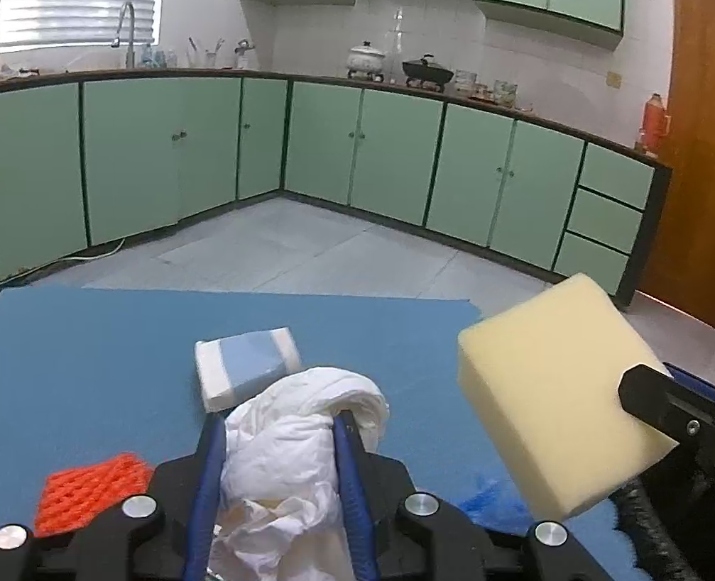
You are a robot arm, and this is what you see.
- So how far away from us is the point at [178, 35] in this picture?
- Around 199.4 cm.
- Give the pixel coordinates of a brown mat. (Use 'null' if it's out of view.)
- null
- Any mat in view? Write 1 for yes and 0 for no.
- 1
